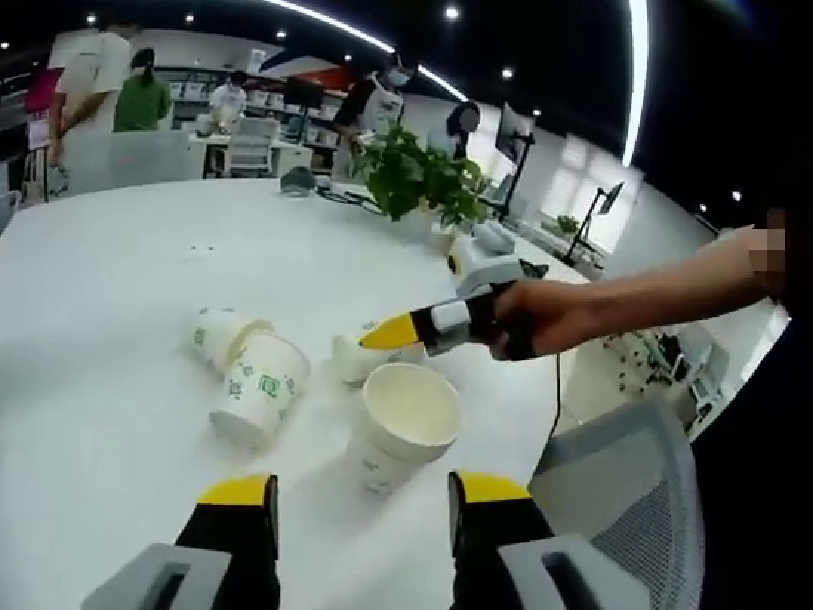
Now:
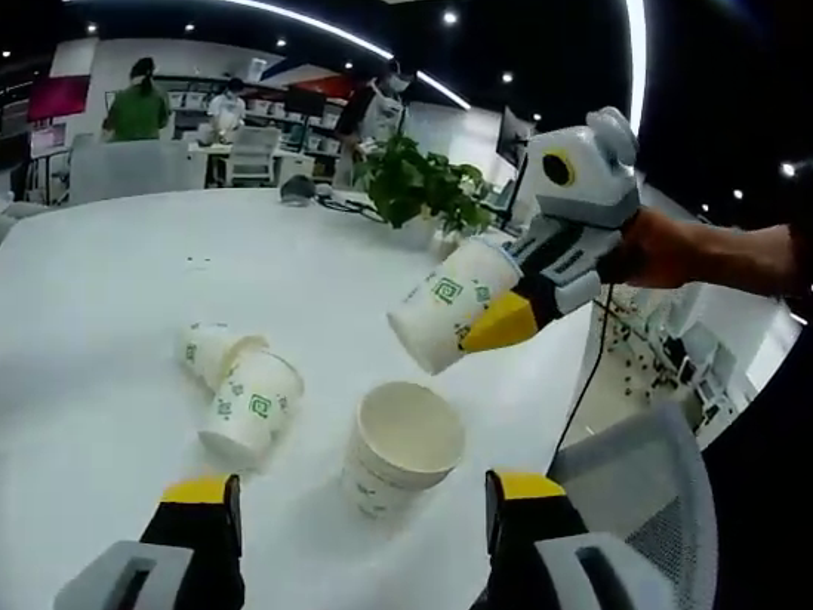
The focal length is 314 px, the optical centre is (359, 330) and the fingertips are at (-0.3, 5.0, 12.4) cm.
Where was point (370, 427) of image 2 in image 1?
[375, 404]
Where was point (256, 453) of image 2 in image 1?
[266, 432]
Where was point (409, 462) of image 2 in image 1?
[413, 436]
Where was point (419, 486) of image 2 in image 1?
[421, 460]
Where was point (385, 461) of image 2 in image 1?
[391, 434]
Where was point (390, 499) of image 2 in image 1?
[393, 474]
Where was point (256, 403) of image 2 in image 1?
[265, 383]
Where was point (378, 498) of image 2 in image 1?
[382, 473]
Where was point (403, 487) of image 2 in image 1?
[406, 461]
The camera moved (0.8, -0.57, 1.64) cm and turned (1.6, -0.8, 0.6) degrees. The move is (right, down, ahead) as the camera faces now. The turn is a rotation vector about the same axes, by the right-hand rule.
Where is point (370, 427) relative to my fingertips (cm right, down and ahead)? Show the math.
In image 1: (375, 404)
Lens distortion: too large to triangulate
Estimated depth ≈ 17.8 cm
Right of the camera ≈ 0.6 cm
Down from the camera ≈ 5.7 cm
From the fingertips = (right, down, depth) − fingertips = (0.6, 5.7, 17.8) − (-0.3, 5.0, 12.4) = (0.9, 0.7, 5.4) cm
If I closed now, would that point be between the fingertips? no
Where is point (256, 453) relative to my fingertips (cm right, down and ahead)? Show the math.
In image 1: (266, 432)
Lens distortion: too large to triangulate
Estimated depth ≈ 21.6 cm
Right of the camera ≈ -7.8 cm
Down from the camera ≈ 9.3 cm
From the fingertips = (right, down, depth) − fingertips = (-7.8, 9.3, 21.6) − (-0.3, 5.0, 12.4) = (-7.5, 4.3, 9.2) cm
If I closed now, would that point be between the fingertips? no
